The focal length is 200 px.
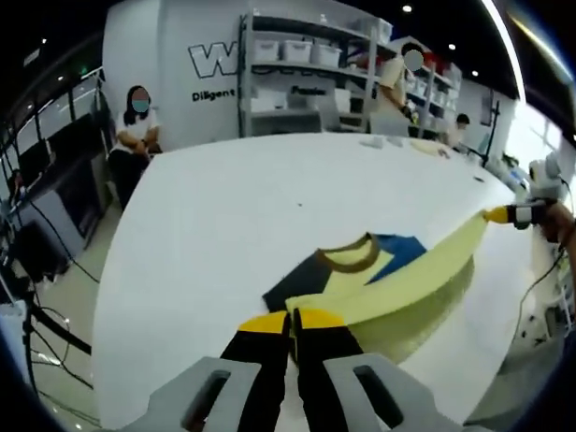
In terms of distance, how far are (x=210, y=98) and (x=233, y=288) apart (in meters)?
2.425

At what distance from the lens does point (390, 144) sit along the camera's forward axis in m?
1.003

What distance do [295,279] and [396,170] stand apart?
2.082ft

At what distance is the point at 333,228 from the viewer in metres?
0.408

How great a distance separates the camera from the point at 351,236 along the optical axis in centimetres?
39.1

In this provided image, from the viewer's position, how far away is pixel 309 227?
407mm

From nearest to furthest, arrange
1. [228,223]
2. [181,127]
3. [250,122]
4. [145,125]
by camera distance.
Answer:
[228,223] < [145,125] < [250,122] < [181,127]

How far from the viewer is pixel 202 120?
2.067 m

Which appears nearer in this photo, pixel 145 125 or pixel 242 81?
pixel 145 125

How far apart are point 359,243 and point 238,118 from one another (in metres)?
2.412

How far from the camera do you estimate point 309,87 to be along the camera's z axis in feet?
7.693

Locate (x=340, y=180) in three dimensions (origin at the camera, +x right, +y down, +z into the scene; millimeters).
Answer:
(159, -106, 577)

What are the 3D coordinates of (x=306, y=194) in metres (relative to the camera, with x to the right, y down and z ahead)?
(0.046, -0.054, 0.505)

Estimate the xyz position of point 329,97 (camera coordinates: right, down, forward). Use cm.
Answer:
(46.1, -132.0, 190.3)

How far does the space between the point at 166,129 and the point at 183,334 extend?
2.451 m

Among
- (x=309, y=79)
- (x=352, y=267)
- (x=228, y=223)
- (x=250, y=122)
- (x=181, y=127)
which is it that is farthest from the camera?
(x=309, y=79)

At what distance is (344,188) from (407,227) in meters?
0.208

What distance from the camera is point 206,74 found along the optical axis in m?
1.758

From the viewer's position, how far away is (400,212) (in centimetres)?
46.6

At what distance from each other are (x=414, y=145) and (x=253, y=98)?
1504mm

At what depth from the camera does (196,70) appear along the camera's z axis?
1677 mm

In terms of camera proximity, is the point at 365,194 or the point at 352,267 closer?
the point at 352,267

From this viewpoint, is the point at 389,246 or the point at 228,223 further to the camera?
the point at 228,223
